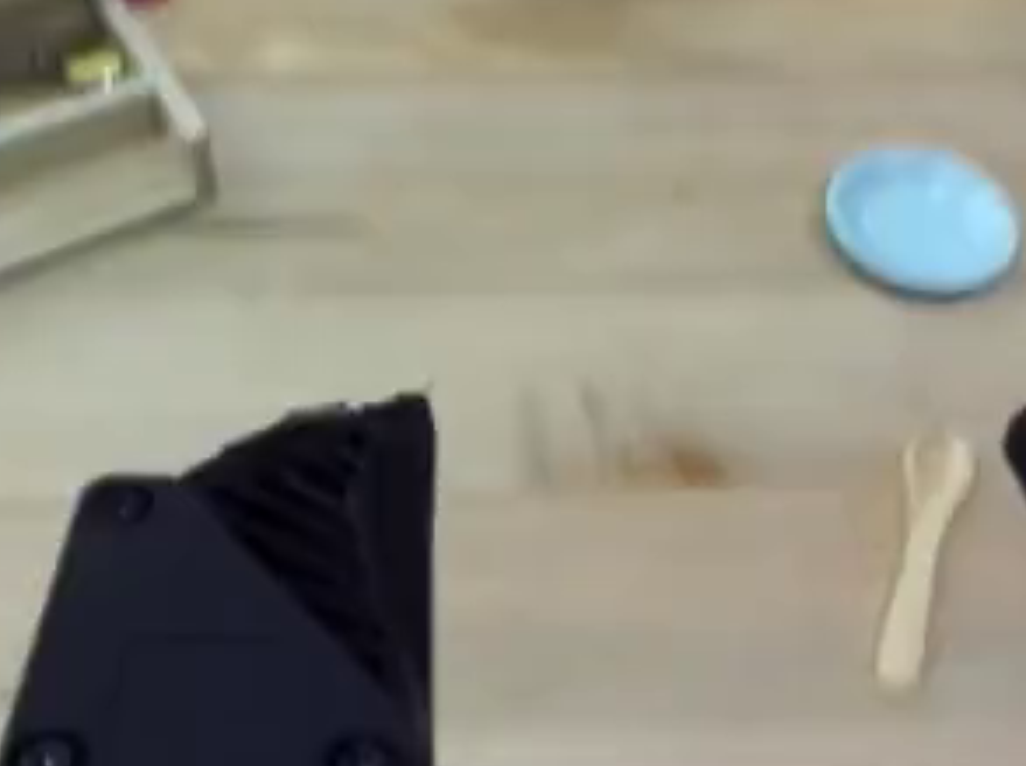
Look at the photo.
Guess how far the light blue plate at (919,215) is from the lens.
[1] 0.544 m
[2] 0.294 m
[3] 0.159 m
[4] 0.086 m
1
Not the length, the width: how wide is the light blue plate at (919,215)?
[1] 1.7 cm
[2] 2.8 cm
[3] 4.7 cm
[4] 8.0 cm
4
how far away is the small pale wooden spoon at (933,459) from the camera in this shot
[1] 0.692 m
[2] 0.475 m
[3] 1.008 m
2
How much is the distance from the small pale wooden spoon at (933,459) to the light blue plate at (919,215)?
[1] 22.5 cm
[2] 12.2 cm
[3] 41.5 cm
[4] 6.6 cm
2
